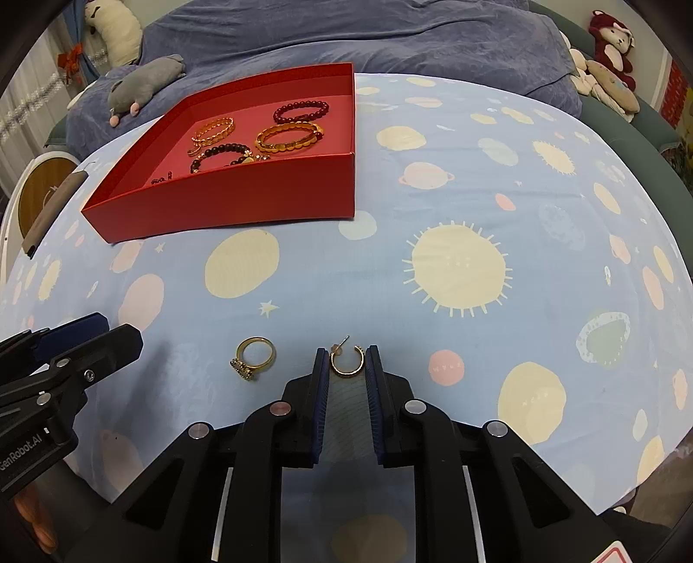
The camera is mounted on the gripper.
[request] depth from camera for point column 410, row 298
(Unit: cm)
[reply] 14.3 cm
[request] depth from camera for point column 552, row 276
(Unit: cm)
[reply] 14.4 cm
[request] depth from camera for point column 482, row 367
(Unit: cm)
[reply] 12.2 cm
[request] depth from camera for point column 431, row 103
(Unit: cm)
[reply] 26.9 cm
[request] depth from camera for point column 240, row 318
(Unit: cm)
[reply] 14.3 cm
